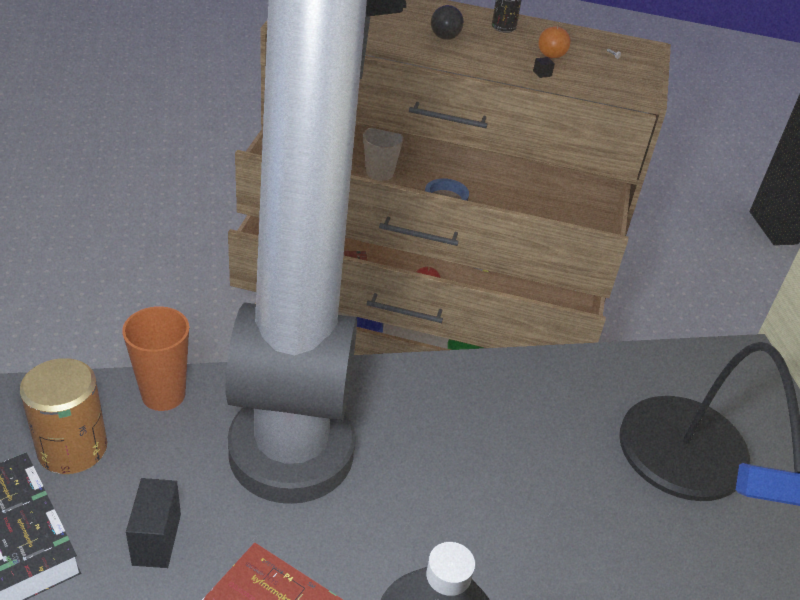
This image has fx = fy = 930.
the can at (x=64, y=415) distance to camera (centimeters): 93.2
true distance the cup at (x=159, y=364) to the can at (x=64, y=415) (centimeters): 11.8
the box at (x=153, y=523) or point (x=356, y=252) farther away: point (x=356, y=252)
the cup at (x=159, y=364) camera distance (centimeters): 101.1
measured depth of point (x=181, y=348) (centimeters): 101.6
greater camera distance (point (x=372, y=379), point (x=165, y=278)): point (x=165, y=278)
